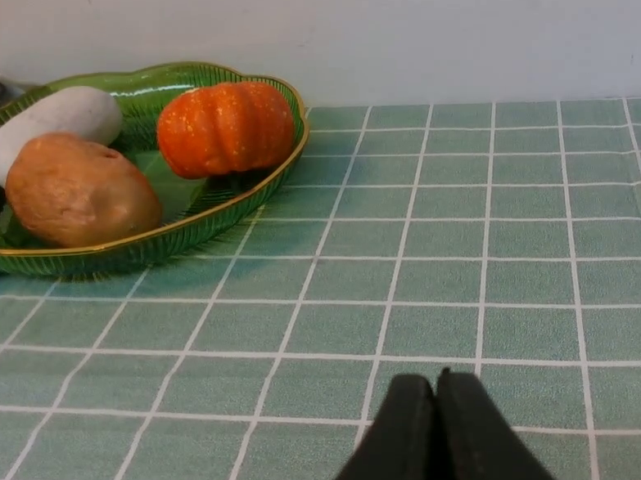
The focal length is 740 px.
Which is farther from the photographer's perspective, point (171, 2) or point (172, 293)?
point (171, 2)

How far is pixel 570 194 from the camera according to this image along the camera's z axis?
0.453 meters

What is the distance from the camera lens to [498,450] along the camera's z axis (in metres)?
0.087

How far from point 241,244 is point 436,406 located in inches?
14.21

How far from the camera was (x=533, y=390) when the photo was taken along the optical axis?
0.324 metres

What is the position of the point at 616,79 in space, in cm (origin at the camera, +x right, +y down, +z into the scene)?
(22.8, -12.4, 55.2)

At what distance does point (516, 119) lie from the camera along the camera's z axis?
21.58 inches

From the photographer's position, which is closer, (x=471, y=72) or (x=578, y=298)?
(x=578, y=298)

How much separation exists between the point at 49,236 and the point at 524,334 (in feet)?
0.869

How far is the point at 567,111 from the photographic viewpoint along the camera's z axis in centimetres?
55.0

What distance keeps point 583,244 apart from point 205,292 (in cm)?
21.3

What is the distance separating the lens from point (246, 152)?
1.530ft

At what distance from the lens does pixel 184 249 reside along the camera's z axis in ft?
1.471

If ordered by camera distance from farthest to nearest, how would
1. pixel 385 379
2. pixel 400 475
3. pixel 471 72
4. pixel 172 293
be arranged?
pixel 471 72 → pixel 172 293 → pixel 385 379 → pixel 400 475

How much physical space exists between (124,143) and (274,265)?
211mm

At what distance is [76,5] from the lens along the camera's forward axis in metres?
0.606

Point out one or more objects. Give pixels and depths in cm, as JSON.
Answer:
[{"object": "tablecloth", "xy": [607, 256], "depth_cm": 39.5}, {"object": "plate", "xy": [223, 212], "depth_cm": 44.0}]

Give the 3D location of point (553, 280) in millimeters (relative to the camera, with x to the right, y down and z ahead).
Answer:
(124, 22, 384)
